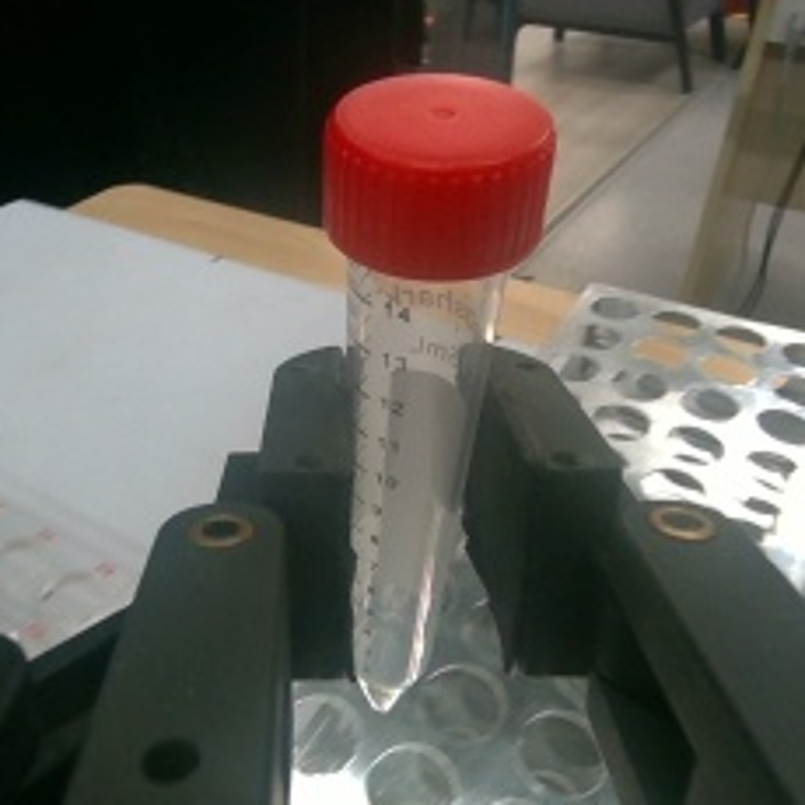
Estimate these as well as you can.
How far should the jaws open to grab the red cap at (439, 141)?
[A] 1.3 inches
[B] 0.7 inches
B
